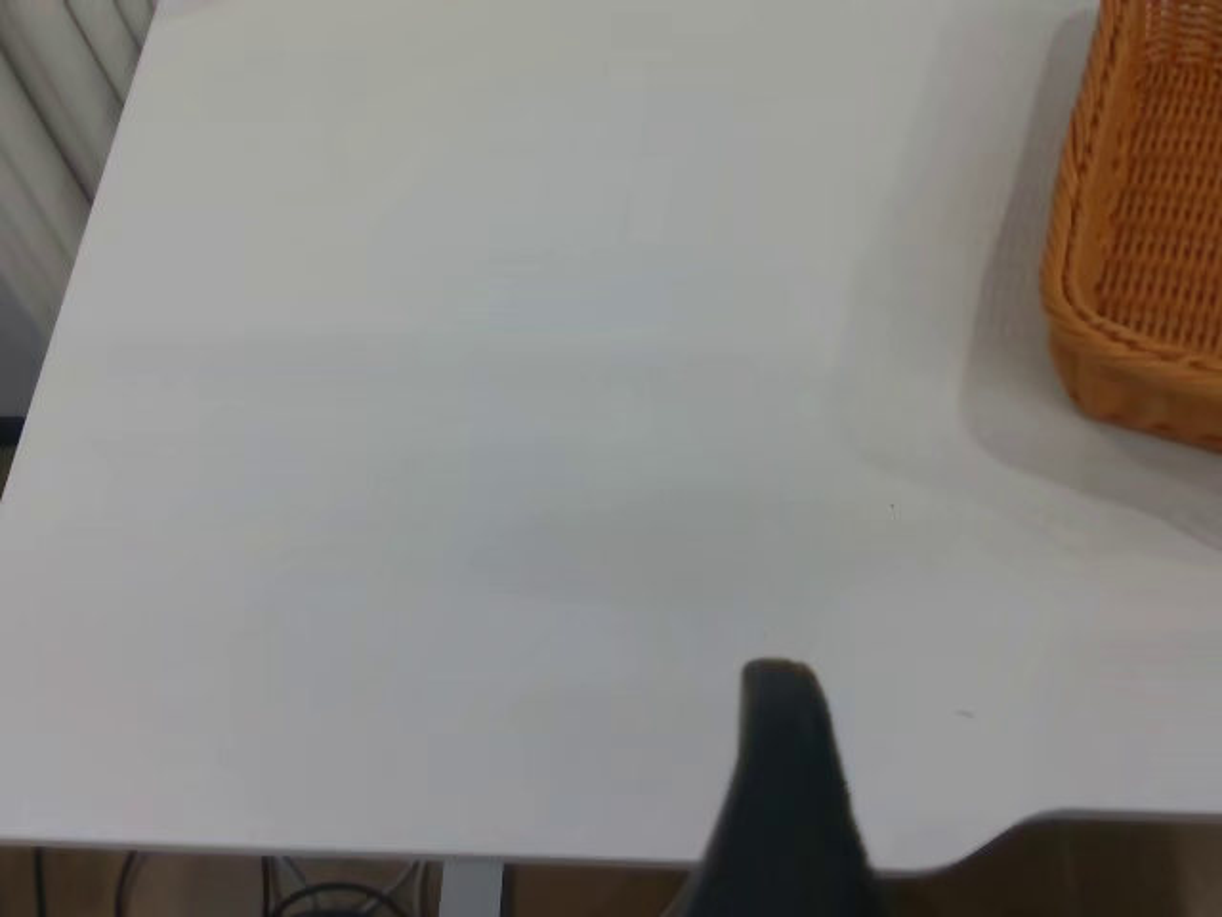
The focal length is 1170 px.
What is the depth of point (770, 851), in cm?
8.9
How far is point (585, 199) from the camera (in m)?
0.667
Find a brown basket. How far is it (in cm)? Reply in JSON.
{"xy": [1148, 230], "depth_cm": 58.3}
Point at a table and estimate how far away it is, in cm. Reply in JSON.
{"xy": [478, 383], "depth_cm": 59.9}
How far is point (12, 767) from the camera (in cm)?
49.3
